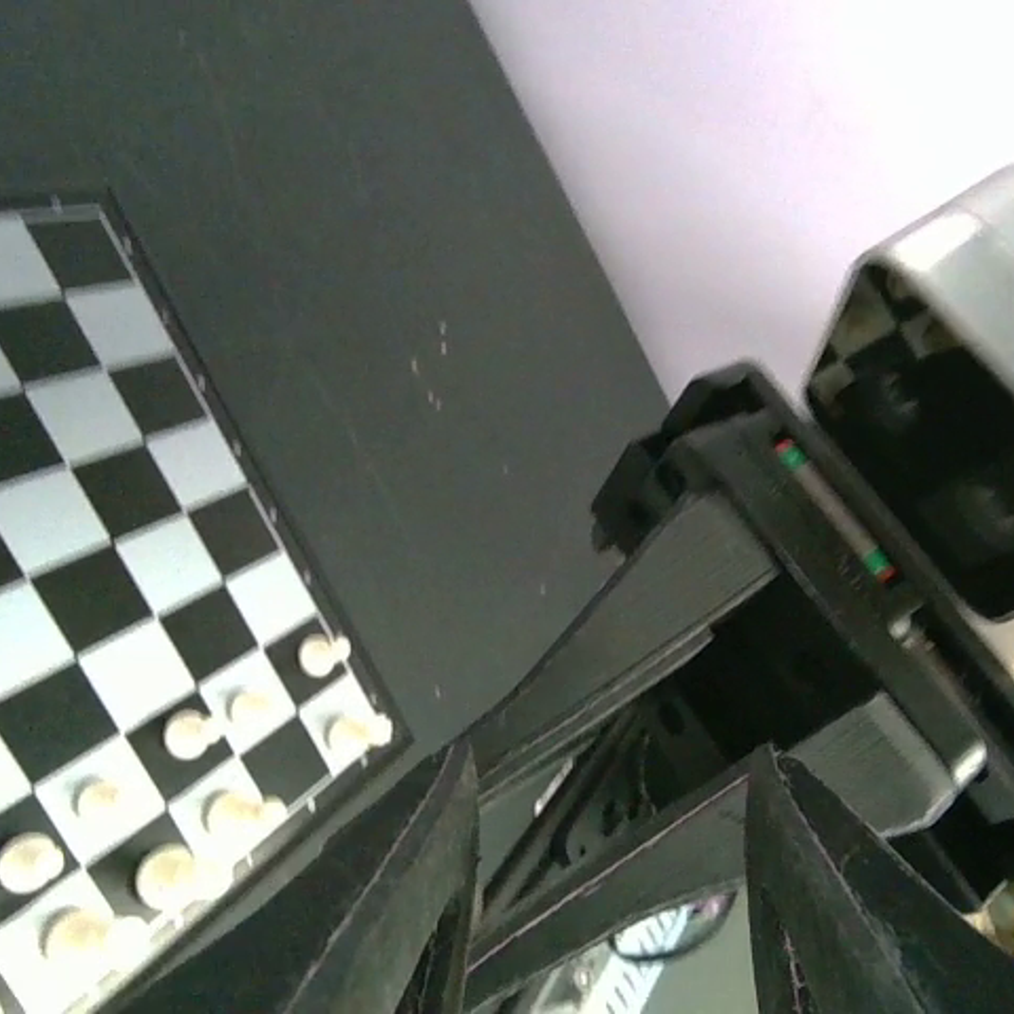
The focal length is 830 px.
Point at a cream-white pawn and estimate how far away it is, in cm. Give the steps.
Position in the image: (30, 860)
Edges: (10, 839), (44, 885)
Size in the image = √((44 - 10)² + (885 - 839)²) = 57 px
True size ≈ 1.8 cm
Depth = focal length × true size / size in the image = 830 × 1.8 / 57 = 26.2 cm
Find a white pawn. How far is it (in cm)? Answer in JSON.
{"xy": [191, 729], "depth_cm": 31.1}
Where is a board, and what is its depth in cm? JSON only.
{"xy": [125, 586], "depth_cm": 30.9}
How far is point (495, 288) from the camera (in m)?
0.566
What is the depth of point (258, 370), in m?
0.400
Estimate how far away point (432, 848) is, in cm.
7.4
